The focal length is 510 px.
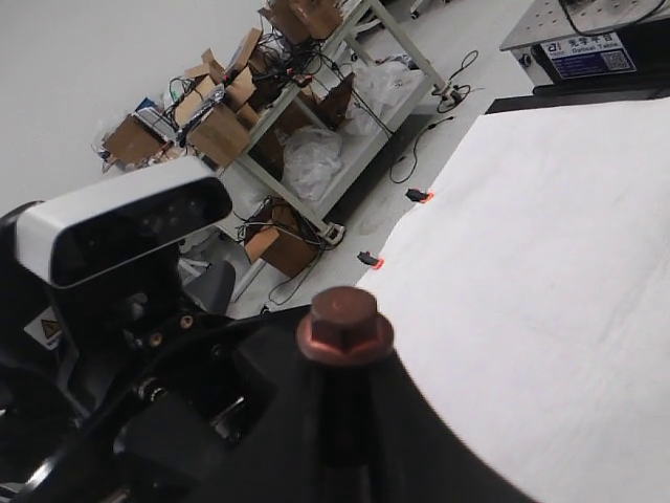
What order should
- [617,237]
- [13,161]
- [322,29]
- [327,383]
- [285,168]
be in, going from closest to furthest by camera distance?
1. [327,383]
2. [617,237]
3. [322,29]
4. [285,168]
5. [13,161]

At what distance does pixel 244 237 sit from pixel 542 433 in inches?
90.03

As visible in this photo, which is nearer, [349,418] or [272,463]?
[272,463]

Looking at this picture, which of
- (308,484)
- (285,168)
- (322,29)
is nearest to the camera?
(308,484)

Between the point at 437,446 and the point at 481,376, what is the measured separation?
0.456 m

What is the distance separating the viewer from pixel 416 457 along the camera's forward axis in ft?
0.247

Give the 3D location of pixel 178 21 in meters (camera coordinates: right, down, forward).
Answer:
(-1.150, -1.461, 3.659)

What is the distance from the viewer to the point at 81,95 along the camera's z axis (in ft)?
11.453

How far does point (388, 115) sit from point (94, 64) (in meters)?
2.167

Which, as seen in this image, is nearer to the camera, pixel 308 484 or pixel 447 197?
pixel 308 484

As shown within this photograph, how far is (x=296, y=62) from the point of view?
2.435 meters

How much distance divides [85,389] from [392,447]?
15.5cm

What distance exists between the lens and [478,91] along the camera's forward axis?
8.135 ft

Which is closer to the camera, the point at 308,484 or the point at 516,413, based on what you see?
the point at 308,484

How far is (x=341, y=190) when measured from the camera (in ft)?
8.374

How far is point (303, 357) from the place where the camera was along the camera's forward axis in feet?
0.354

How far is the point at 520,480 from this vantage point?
413 millimetres

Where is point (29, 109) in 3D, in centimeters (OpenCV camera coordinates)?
(-203.5, -77.9, 339.3)

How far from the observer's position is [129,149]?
124.38 inches

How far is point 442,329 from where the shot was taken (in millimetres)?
581

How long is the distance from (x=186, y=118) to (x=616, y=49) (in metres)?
2.087

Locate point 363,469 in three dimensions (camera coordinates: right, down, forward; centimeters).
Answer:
(0.5, 5.0, 10.9)

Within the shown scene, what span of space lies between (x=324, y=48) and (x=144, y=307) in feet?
7.755
